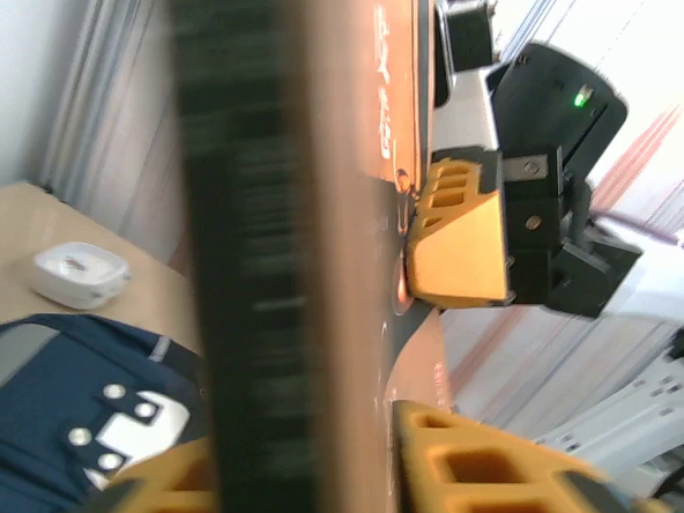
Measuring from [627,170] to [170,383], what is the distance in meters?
0.675

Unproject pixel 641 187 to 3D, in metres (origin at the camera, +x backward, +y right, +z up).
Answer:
(-0.658, 0.441, 0.101)

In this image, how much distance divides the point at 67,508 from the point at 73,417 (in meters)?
0.074

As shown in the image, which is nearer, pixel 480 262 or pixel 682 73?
pixel 480 262

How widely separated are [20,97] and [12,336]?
476 millimetres

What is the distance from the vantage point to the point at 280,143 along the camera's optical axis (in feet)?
0.156

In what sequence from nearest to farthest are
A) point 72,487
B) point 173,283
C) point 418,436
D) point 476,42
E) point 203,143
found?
point 203,143 < point 418,436 < point 476,42 < point 72,487 < point 173,283

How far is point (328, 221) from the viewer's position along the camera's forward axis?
1.98 inches

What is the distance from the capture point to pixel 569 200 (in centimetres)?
26.6

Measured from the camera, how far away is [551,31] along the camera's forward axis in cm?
61.4

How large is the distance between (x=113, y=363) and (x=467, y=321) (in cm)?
53.0

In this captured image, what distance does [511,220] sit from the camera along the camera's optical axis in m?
0.195

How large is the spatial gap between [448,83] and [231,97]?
0.525 ft

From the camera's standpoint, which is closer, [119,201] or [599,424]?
[599,424]

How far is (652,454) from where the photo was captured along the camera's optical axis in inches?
22.72

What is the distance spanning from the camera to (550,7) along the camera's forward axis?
605 millimetres

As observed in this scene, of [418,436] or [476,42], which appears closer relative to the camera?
[418,436]

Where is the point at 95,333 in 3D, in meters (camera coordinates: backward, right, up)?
(-0.450, -0.249, -0.078)

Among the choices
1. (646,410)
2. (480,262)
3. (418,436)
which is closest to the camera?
(418,436)

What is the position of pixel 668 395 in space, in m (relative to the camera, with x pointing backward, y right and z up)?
(-0.547, 0.400, -0.170)

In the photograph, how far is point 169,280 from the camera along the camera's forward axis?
27.26 inches

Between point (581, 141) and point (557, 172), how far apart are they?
8.1 centimetres

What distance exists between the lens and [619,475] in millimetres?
615
